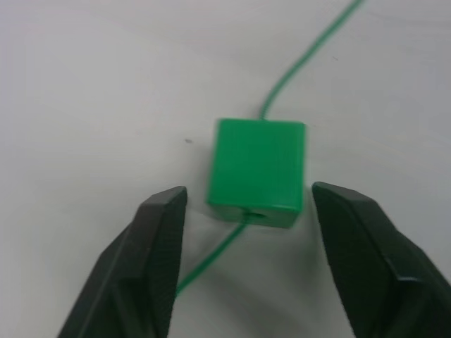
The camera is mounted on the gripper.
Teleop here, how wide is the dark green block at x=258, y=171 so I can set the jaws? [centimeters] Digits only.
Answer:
2.8
